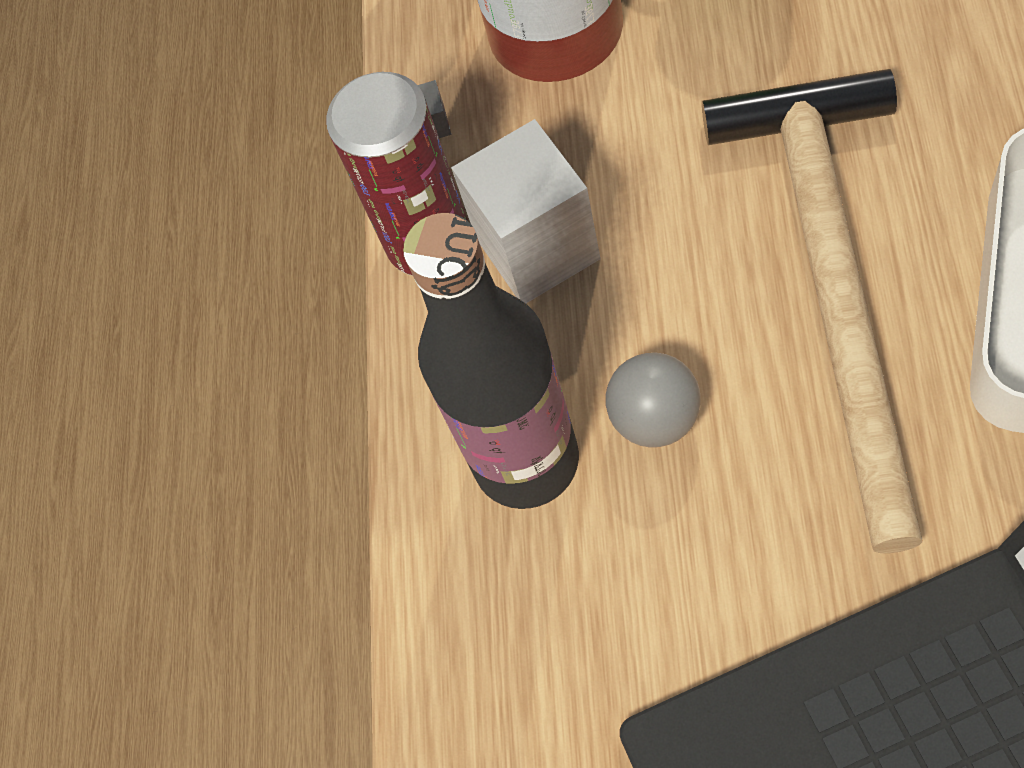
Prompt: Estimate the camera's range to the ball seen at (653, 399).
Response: 27.0 in

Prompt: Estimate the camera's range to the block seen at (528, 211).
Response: 28.1 in

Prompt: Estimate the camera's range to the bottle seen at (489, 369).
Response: 23.0 in

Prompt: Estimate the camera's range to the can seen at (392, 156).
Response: 26.8 in

